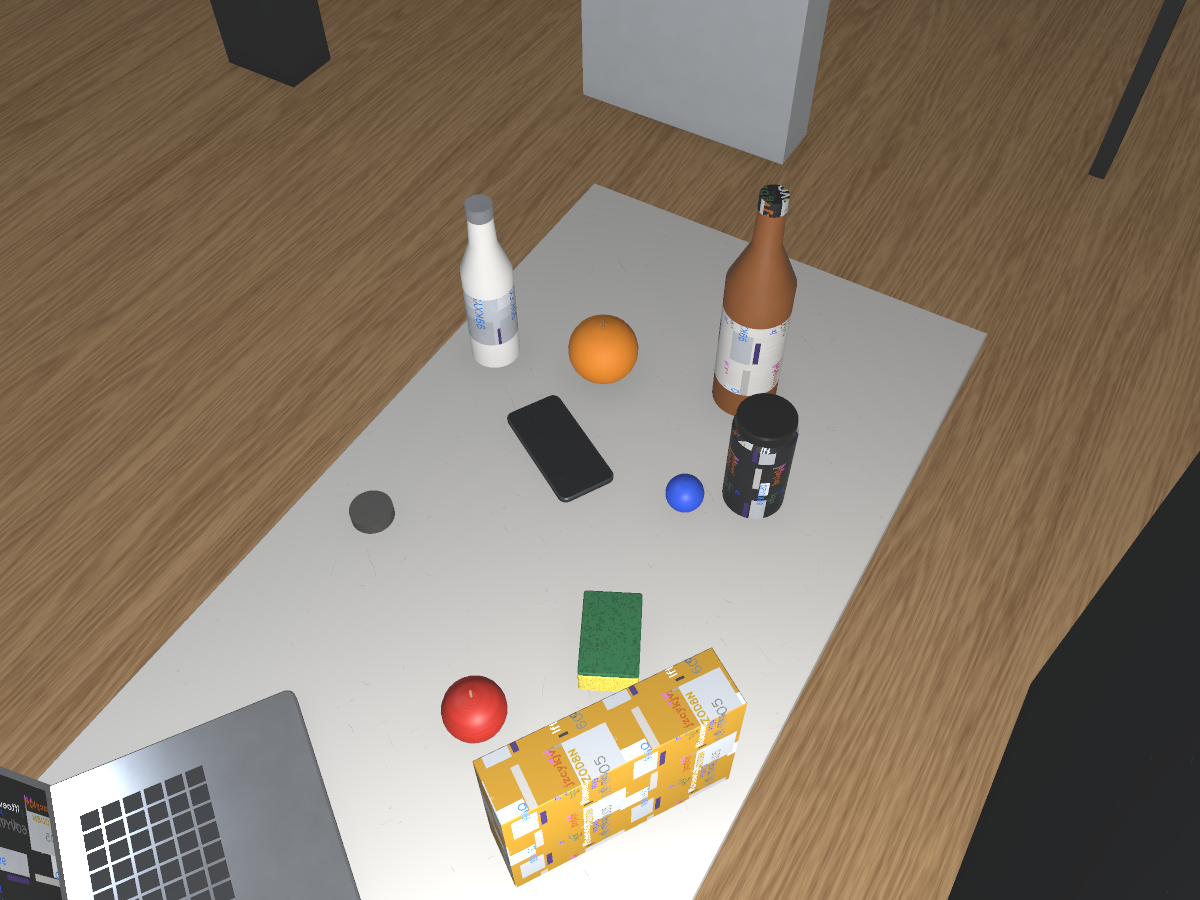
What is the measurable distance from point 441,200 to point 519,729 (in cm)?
184.6

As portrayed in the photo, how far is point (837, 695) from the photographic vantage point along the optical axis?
182.9 centimetres

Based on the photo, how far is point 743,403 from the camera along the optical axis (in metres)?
1.092

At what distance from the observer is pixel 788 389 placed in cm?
129.1

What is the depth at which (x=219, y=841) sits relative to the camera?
3.136 feet

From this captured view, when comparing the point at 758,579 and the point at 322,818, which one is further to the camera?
the point at 758,579

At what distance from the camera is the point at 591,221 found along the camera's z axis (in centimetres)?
147.9

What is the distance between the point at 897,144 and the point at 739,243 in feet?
4.940

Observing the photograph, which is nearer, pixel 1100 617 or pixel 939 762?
pixel 1100 617

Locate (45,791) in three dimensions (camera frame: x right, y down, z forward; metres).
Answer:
(-0.507, 0.312, 0.978)

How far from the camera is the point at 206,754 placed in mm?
1006

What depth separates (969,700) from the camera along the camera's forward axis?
182.2 centimetres

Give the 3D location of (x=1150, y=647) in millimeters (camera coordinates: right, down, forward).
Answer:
(558, 200, 1082)

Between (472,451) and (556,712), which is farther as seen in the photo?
(472,451)

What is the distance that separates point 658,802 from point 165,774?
45.8 centimetres

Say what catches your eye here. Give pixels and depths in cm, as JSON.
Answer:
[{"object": "ball", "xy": [684, 493], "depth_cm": 115.2}]

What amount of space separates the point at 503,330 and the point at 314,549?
336 millimetres

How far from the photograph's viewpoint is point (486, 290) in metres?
1.211
